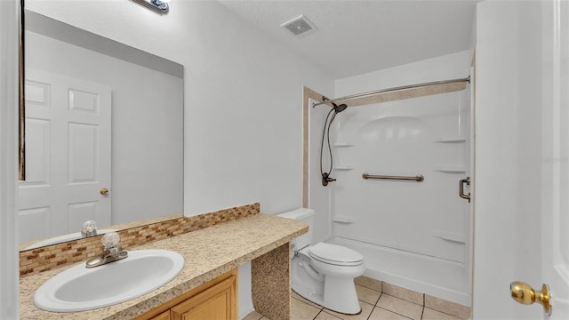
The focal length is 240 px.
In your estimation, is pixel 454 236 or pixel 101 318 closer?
pixel 101 318

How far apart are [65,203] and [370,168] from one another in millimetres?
2782

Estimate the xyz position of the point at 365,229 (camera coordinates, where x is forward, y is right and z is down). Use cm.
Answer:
(296, 100, 86)

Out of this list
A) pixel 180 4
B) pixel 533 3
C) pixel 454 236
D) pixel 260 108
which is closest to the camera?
pixel 533 3

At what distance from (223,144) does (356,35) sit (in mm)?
1469

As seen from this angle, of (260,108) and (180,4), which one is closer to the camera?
(180,4)

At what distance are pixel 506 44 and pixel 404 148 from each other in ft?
4.73

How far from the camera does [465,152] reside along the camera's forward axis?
7.77 feet

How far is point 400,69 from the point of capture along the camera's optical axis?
8.96ft

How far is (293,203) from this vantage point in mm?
2404

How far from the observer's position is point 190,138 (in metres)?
1.50

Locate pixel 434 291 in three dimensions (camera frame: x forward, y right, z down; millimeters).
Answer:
(1978, 1226, 1073)

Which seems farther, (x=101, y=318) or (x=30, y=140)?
(x=30, y=140)

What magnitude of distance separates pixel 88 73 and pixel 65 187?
0.52m

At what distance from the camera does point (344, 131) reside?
3.17 metres

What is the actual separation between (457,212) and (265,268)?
2.00 meters

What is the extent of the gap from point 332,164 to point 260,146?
128 cm

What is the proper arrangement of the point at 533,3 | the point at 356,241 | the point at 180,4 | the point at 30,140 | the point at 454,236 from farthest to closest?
the point at 356,241
the point at 454,236
the point at 180,4
the point at 533,3
the point at 30,140

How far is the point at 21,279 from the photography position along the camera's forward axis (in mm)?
894

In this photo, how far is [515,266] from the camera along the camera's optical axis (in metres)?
1.40

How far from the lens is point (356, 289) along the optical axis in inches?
89.0

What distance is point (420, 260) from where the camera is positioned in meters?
2.54

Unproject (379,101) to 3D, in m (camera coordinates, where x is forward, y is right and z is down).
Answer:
(2.89, 1.13, -0.70)
